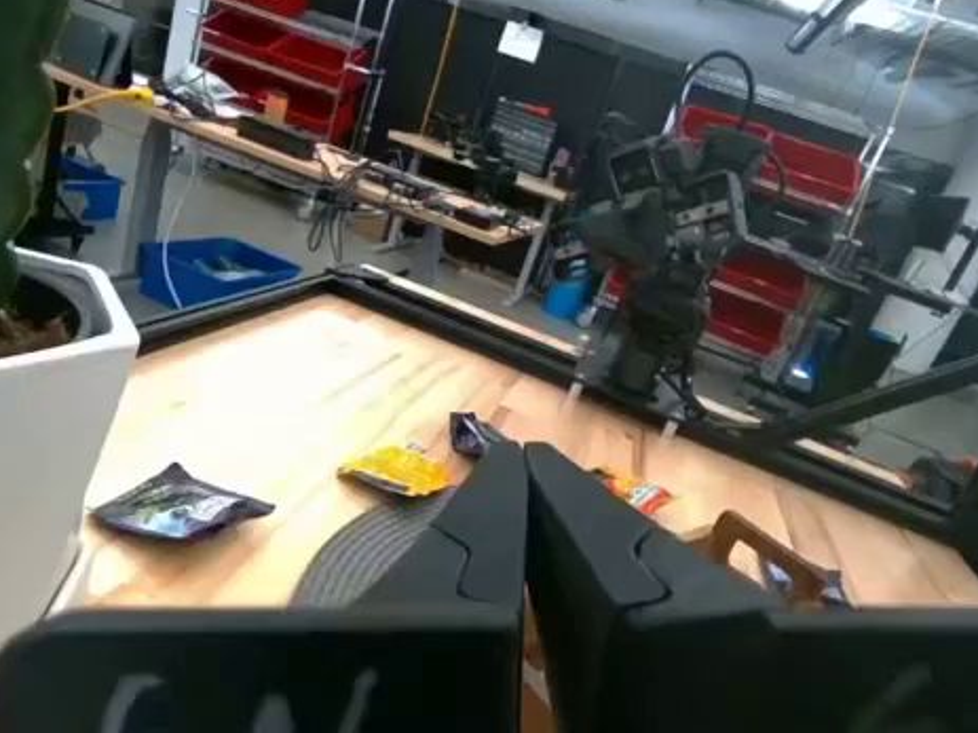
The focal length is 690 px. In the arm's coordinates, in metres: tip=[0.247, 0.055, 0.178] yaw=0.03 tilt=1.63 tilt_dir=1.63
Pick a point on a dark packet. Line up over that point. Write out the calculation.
Dark packet: at (176, 508)
Where the gripper would land: below the picture
Error right in the picture ~ -0.110 m
Error up in the picture ~ 0.216 m
Picture right, in the arm's axes = (cos(yaw), sin(yaw)) = (cos(0.03), sin(0.03)) = (1.000, 0.030)
Picture up, in the arm's axes = (-sin(yaw), cos(yaw)) = (-0.030, 1.000)
Move = error right * picture right + error up * picture up = -0.110 * (1.000, 0.030) + 0.216 * (-0.030, 1.000) = (-0.116, 0.213) m
Goal = tip + move = (0.247, 0.055) + (-0.116, 0.213) = (0.131, 0.268) m
Distance to move = sqrt((-0.116)**2 + 0.213**2) = 0.243 m
Lined up to begin with (within 0.02 m)? 0.243 >= 0.02, so no
